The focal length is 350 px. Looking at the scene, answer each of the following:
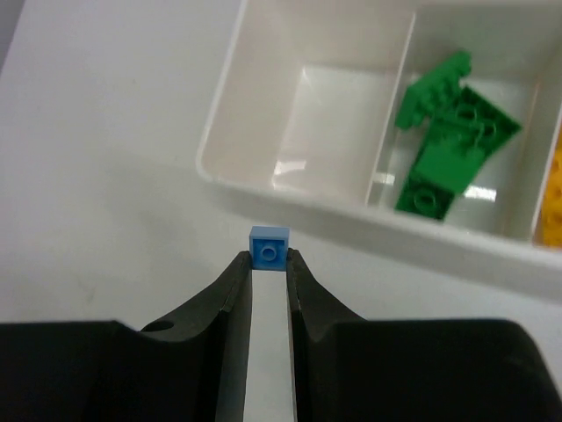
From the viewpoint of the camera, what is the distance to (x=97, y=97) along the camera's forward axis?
1.319ft

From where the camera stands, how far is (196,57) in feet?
1.174

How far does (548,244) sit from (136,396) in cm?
24.5

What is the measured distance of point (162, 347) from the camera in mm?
43

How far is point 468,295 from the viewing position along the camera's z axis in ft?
0.795

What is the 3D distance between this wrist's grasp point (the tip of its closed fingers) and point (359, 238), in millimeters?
141

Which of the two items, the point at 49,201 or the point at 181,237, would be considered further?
the point at 49,201

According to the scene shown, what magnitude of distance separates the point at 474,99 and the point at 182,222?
264mm

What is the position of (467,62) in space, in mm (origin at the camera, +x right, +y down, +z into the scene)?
(125, -102, 232)

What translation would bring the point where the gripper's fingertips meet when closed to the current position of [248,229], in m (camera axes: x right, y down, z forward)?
(-0.025, -0.006, 0.161)

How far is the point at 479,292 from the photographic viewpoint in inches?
9.45

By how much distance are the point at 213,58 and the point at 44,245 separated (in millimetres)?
289

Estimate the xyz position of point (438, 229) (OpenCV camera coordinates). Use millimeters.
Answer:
(76, 8, 168)

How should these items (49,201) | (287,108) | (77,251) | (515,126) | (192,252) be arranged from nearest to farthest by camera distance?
1. (515,126)
2. (287,108)
3. (192,252)
4. (77,251)
5. (49,201)

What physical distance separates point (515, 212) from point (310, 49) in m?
0.196

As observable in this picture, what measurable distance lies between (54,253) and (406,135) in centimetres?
39.1

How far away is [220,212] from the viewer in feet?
1.057

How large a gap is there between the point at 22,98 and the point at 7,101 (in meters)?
0.029

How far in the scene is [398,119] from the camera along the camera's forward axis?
226 millimetres

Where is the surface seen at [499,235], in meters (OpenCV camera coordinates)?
(0.150, 0.015, 0.238)

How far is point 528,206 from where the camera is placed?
19.3 centimetres

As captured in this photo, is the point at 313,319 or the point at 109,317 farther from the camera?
the point at 109,317

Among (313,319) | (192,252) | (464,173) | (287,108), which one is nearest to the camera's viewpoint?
(313,319)

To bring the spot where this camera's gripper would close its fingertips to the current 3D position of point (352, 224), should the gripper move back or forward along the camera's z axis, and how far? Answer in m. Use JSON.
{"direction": "forward", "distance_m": 0.128}

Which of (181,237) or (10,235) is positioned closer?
(181,237)

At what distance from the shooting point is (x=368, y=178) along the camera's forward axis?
27.5cm

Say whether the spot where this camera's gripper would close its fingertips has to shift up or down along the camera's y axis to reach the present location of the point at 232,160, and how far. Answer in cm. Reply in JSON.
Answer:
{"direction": "up", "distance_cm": 5.8}
